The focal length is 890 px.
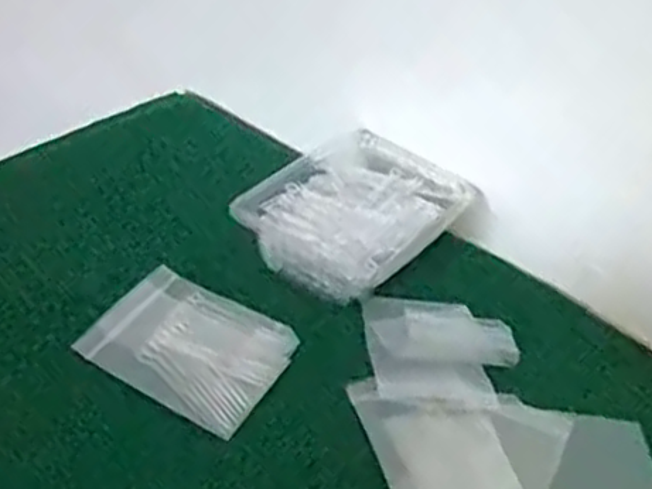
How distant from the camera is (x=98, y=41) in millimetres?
1149

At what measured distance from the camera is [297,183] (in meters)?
0.694

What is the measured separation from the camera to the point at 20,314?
27.29 inches

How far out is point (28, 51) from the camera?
1.138m

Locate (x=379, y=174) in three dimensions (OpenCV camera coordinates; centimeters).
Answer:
(4.4, -5.7, 72.5)

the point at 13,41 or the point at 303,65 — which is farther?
the point at 303,65

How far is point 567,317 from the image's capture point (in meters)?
0.702

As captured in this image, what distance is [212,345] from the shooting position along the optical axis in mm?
595

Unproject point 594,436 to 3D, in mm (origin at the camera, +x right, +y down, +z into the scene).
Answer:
(172, 123, 574)

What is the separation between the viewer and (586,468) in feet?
1.825

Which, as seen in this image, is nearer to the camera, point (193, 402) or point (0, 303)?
point (193, 402)

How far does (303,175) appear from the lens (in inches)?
27.77

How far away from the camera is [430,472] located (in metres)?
0.539

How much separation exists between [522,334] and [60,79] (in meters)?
0.746

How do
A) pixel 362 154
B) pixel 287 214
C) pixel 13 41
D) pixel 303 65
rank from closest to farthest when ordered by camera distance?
1. pixel 287 214
2. pixel 362 154
3. pixel 13 41
4. pixel 303 65

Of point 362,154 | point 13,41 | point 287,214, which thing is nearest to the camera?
point 287,214

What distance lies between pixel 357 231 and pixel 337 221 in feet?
0.057

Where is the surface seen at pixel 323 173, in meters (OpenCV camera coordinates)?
(-0.002, -0.057, 0.707)

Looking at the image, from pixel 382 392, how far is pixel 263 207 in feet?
0.555

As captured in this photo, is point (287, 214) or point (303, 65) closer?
point (287, 214)

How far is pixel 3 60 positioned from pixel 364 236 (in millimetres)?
677

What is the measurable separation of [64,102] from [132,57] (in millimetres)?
117

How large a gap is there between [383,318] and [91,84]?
697 mm
